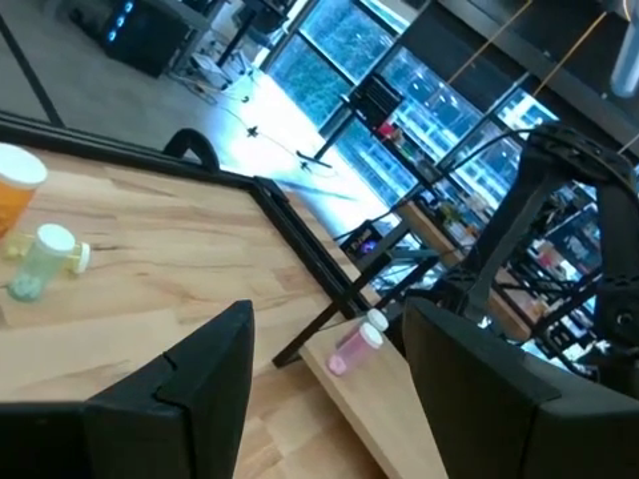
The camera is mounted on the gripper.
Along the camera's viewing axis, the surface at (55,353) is 0.30m out.
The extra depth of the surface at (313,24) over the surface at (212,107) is 0.82m.
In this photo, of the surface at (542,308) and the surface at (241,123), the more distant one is the surface at (241,123).
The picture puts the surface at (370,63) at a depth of 4.40m.
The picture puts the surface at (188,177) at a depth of 0.64m.
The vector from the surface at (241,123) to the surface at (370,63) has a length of 1.47m.
